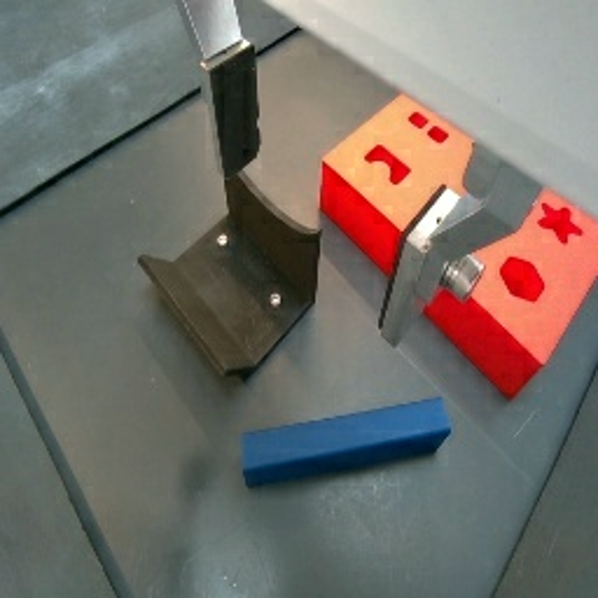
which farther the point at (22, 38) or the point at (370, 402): the point at (22, 38)
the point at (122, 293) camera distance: 348 mm
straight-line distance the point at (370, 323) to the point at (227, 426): 144 mm
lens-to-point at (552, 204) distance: 336 mm
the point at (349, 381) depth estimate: 311 mm
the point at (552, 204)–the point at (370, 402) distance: 223 mm
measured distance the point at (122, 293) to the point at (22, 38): 249 mm
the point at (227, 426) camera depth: 293 mm
